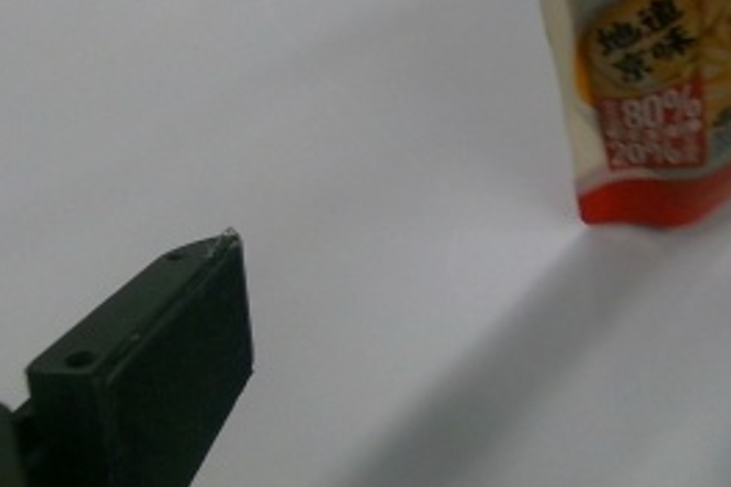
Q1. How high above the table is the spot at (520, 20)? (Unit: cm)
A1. 0.0

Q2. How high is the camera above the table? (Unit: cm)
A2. 14.7

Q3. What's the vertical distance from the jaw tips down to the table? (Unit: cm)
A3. 5.1

